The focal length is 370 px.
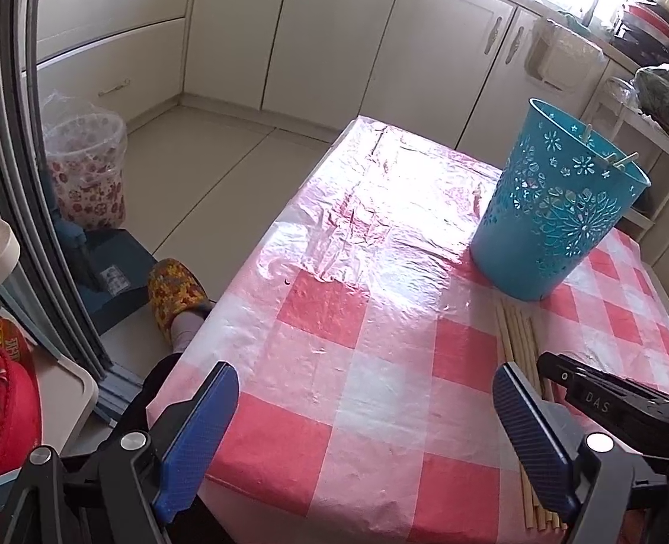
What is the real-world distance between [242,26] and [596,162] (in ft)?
4.28

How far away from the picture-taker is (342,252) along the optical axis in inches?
11.71

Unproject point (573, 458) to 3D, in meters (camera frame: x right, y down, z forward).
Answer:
(0.054, 0.043, 0.062)

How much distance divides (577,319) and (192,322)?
1.872 feet

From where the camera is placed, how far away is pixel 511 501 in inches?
6.74

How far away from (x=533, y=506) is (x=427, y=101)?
122.9 cm

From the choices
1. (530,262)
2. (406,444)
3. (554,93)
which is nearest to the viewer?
(406,444)

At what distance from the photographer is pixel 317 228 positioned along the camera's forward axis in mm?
309

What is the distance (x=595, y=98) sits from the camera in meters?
0.90

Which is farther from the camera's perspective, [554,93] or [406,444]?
[554,93]

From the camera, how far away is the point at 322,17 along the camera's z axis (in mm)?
1009

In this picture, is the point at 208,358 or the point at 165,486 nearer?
the point at 165,486

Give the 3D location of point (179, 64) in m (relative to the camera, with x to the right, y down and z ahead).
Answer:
(-0.631, -0.813, 1.187)

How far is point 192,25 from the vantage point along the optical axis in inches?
43.08

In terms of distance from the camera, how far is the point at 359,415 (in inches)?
7.87

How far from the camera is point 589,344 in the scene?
0.954 feet

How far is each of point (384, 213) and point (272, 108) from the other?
44.90 inches

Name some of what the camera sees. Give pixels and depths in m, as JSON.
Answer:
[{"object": "lined bin", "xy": [82, 174], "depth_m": 0.637}, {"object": "table", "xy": [367, 358], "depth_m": 0.231}, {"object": "teal cut-out basket", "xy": [556, 216], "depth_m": 0.244}]
